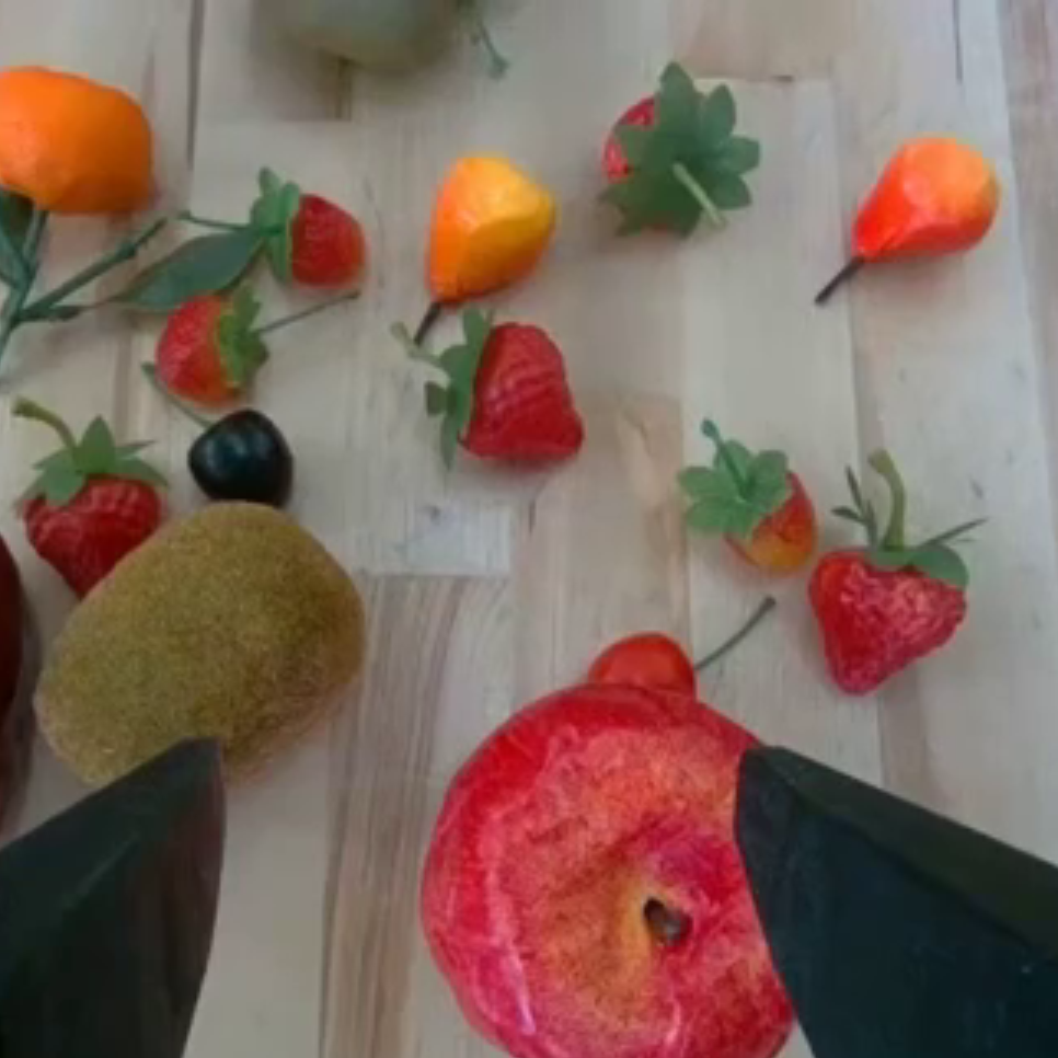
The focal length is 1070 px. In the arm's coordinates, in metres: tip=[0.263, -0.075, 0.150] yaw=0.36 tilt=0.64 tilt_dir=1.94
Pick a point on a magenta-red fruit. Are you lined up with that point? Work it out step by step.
Magenta-red fruit: pixel (606, 885)
Going straight down, the gripper lands at: (450, 844)
Offset right in the image ≈ 0.026 m
Offset up in the image ≈ -0.008 m
Image right, in the arm's axes = (cos(yaw), sin(yaw)) = (cos(0.36), sin(0.36)) = (0.936, 0.352)
Image up, in the arm's axes = (-sin(yaw), cos(yaw)) = (-0.352, 0.936)
Move = offset right · image right + offset up · image up = 0.026 · (0.936, 0.352) + (-0.008) · (-0.352, 0.936) = (0.027, 0.002) m
New position = tip + move = (0.263, -0.075) + (0.027, 0.002) = (0.290, -0.073) m
Length of the move = √(0.027² + 0.002²) = 0.027 m
Lined up (within 0.02 m)? 0.027 ≥ 0.02, so no
